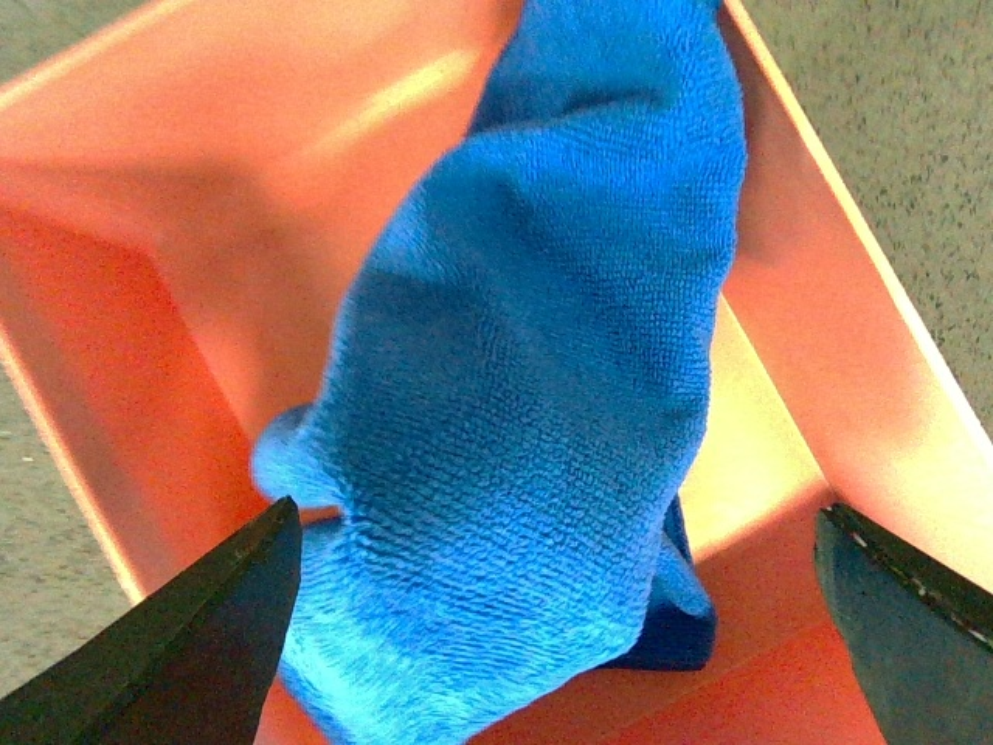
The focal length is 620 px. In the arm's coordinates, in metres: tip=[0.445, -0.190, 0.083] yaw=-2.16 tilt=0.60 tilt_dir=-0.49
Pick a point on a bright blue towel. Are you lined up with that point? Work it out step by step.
Bright blue towel: at (528, 404)
Spot straight below the gripper: (541, 487)
Gap right in the picture ≈ -0.004 m
Gap up in the picture ≈ 0.020 m
Picture right, in the arm's axes = (cos(yaw), sin(yaw)) = (cos(-2.16), sin(-2.16)) = (-0.556, -0.831)
Picture up, in the arm's axes = (-sin(yaw), cos(yaw)) = (0.831, -0.556)
Move = gap right × picture right + gap up × picture up = -0.004 × (-0.556, -0.831) + 0.020 × (0.831, -0.556) = (0.019, -0.008) m
New position = tip + move = (0.445, -0.190) + (0.019, -0.008) = (0.464, -0.198) m
Distance to move = √(0.019² + (-0.008)²) = 0.021 m
Lined up (within 0.02 m)? 0.021 ≥ 0.02, so no
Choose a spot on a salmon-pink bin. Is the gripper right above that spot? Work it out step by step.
Salmon-pink bin: at (188, 233)
Spot straight below the gripper: (541, 487)
Gap right in the picture ≈ -0.172 m
Gap up in the picture ≈ 0.104 m
Picture right, in the arm's axes = (cos(yaw), sin(yaw)) = (cos(-2.16), sin(-2.16)) = (-0.556, -0.831)
Picture up, in the arm's axes = (-sin(yaw), cos(yaw)) = (0.831, -0.556)
Move = gap right × picture right + gap up × picture up = -0.172 × (-0.556, -0.831) + 0.104 × (0.831, -0.556) = (0.182, 0.085) m
New position = tip + move = (0.445, -0.190) + (0.182, 0.085) = (0.627, -0.105) m
Distance to move = √(0.182² + 0.085²) = 0.201 m
Lined up (within 0.02 m)? 0.201 ≥ 0.02, so no
